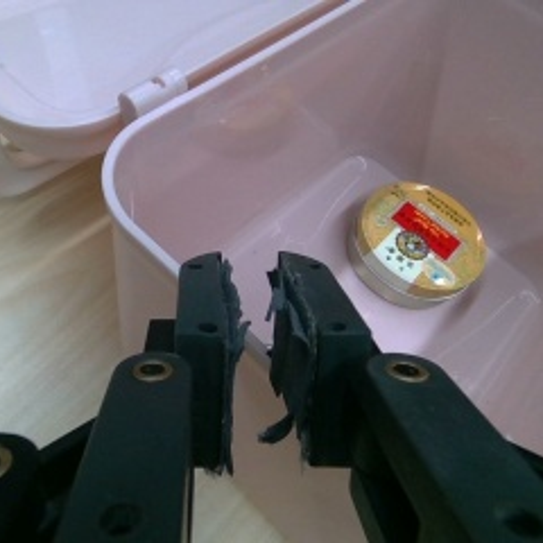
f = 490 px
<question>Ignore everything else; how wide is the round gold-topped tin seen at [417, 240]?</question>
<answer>~6.7cm</answer>
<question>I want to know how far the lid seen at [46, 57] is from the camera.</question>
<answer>~19.2cm</answer>
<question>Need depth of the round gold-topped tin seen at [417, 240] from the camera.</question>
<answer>~25.9cm</answer>
